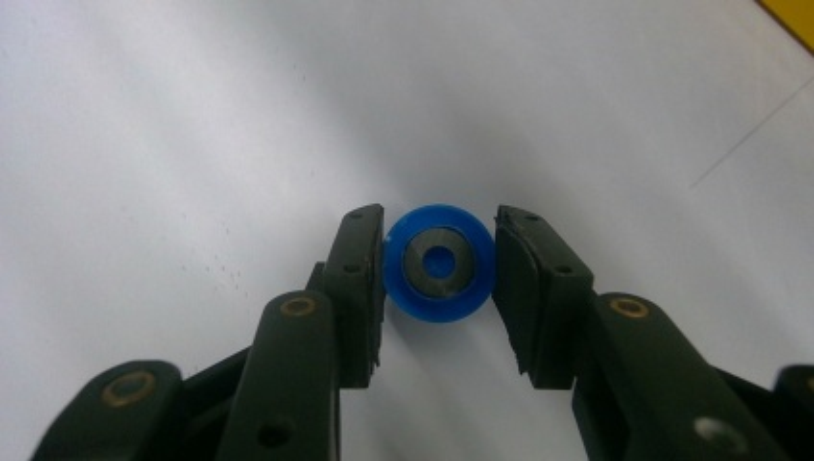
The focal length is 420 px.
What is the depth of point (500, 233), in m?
0.09
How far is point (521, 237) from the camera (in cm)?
8.4
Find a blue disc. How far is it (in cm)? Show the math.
Pixel: (438, 300)
Edges: (439, 204), (439, 321)
Span in pixels = 321 - 204 = 117 px
Actual span ~ 2.5 cm
Depth = focal length * actual span / span in pixels = 420 * 2.5 / 117 = 9.0 cm
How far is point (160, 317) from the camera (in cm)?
11.5
